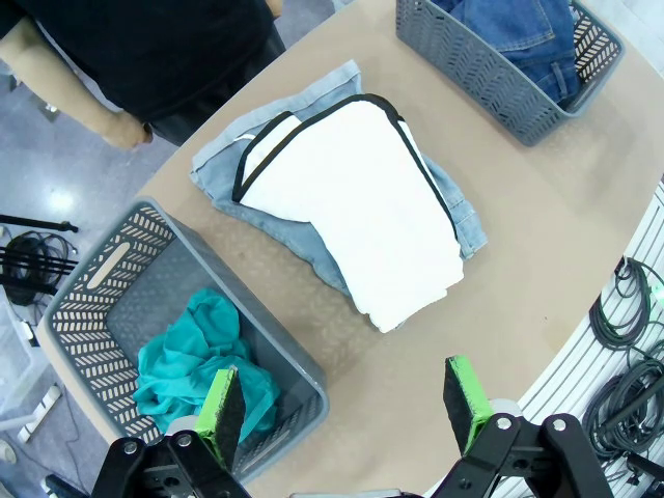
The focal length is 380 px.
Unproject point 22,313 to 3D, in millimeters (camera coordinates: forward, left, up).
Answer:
(1387, 1526, -313)

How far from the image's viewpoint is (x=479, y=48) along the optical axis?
389mm

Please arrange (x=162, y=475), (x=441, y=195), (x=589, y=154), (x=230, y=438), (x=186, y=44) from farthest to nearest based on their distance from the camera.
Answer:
(x=186, y=44)
(x=589, y=154)
(x=441, y=195)
(x=230, y=438)
(x=162, y=475)

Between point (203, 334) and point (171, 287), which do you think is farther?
point (171, 287)

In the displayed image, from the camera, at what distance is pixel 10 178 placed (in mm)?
1530

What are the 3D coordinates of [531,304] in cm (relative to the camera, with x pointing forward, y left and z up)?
(45.5, -27.3, -7.3)

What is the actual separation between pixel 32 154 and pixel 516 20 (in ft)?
7.252

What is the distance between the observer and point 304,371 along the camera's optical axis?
34.3cm

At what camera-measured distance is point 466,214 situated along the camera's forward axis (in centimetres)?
44.5

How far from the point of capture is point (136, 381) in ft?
1.461

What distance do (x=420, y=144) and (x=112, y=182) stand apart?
147.3 cm

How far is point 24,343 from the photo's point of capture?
1.231 metres

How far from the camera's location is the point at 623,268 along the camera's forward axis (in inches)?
22.34

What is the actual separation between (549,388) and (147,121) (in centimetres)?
93.6

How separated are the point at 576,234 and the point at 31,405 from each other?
221.4 cm

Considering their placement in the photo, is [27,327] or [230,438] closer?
[230,438]

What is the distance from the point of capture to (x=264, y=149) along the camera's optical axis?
0.456 meters

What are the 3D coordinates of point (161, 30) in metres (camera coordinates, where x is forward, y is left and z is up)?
(0.473, 0.264, 0.344)

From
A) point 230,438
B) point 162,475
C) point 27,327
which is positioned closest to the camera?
point 162,475

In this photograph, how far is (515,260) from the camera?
46.5 cm

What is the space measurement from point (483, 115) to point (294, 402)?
1.567ft

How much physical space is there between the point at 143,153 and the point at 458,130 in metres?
1.424

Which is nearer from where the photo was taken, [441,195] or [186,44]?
[441,195]
